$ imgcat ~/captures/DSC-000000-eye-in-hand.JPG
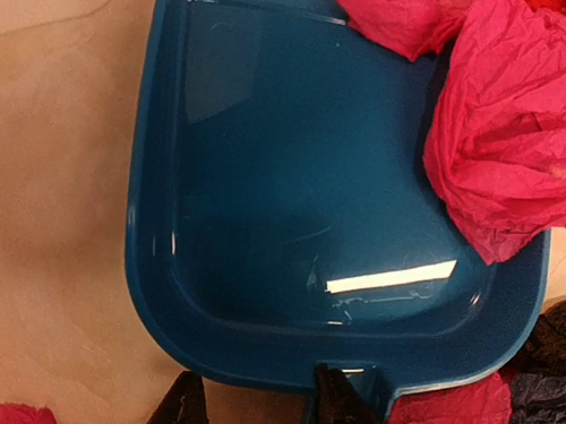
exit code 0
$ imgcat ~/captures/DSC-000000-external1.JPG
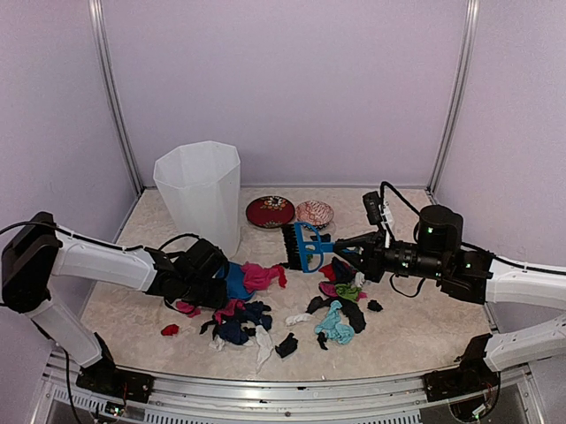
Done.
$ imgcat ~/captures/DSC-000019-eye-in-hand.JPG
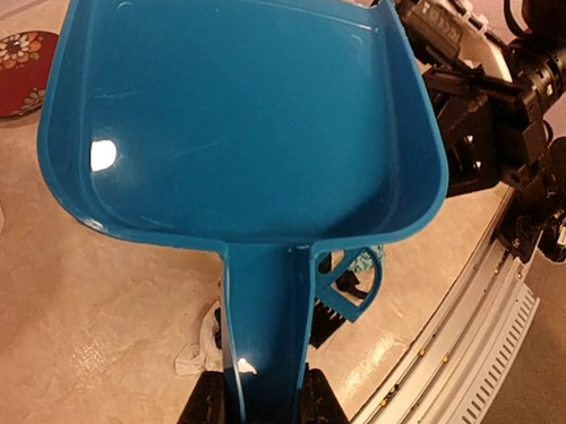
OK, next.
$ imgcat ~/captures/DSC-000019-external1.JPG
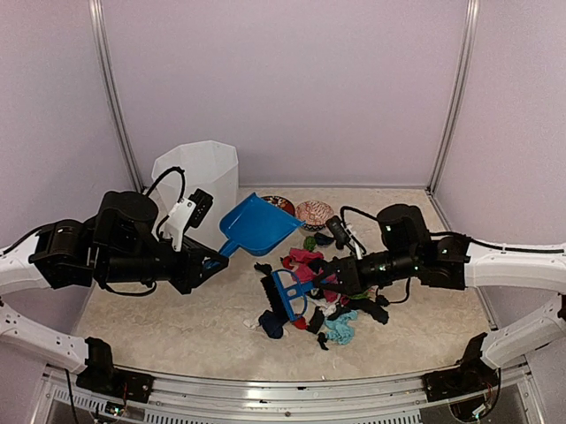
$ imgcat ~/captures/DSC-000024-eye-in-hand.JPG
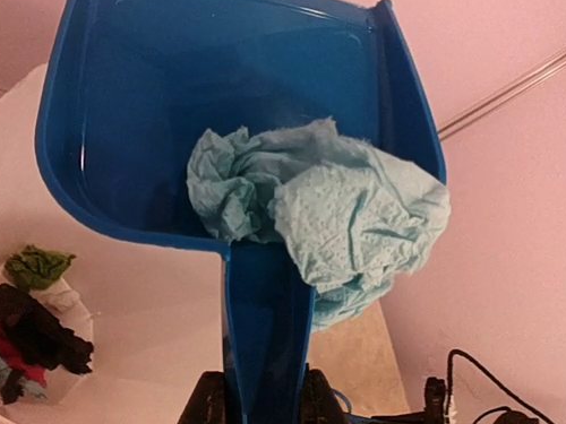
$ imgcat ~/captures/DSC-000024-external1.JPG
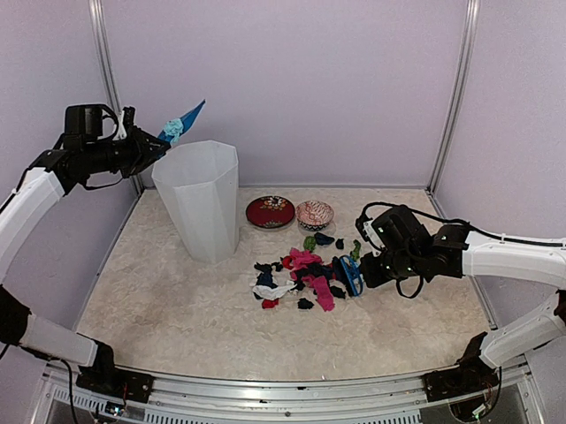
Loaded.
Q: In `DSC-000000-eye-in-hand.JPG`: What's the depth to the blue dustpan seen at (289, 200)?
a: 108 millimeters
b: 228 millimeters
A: a: 108 millimeters
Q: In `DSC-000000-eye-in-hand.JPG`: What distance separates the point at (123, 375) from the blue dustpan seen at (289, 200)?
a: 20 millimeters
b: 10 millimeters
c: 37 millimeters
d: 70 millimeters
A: d: 70 millimeters
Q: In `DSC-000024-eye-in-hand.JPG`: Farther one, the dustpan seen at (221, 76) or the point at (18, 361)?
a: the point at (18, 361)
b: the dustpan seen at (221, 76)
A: a: the point at (18, 361)
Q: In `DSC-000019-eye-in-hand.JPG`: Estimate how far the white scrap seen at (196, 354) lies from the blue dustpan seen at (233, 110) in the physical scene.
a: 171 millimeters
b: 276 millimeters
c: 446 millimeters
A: b: 276 millimeters
